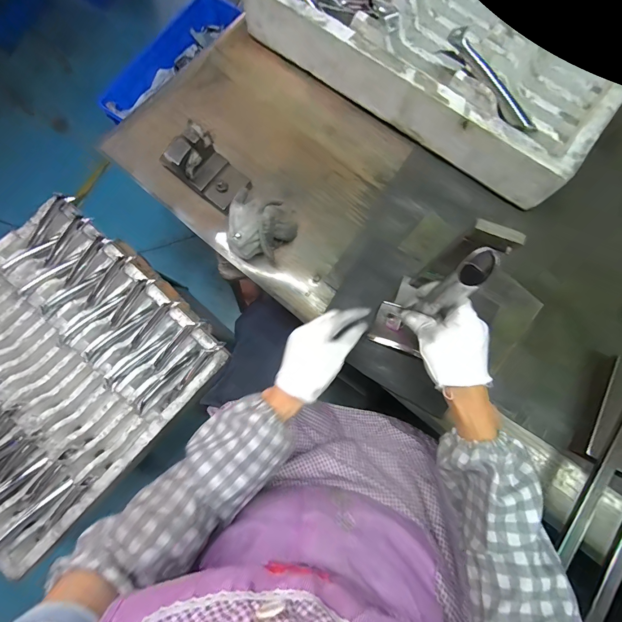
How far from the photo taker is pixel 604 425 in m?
0.425

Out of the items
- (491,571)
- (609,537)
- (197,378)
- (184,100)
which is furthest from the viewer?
(197,378)

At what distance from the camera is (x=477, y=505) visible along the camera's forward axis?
12.78 inches

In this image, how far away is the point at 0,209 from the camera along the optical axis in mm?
1565

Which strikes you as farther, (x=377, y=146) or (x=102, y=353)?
(x=102, y=353)

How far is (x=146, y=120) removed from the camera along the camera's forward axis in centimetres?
54.1

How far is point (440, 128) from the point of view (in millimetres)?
467

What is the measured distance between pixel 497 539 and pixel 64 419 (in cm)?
76.6

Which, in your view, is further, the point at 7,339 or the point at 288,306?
the point at 7,339

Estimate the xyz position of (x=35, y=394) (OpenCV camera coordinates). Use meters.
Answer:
(-0.568, 0.172, 0.692)

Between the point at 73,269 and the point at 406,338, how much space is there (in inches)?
28.82

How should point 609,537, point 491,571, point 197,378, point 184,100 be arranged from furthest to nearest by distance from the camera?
point 197,378 → point 184,100 → point 609,537 → point 491,571

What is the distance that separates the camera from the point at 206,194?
50.3 cm

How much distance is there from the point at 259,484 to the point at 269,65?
0.628 meters

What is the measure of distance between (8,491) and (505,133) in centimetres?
103.7

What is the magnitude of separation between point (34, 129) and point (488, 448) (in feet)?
6.593

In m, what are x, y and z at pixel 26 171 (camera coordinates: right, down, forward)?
(-1.285, -0.630, 1.516)

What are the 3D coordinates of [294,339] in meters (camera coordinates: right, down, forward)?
(-0.020, 0.035, 0.403)

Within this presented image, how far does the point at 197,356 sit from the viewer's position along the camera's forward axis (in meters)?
0.719

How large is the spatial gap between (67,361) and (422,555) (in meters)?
0.753

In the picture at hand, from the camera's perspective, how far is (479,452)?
31.8 centimetres

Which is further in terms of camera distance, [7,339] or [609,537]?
[7,339]

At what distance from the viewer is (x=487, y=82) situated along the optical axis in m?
0.453
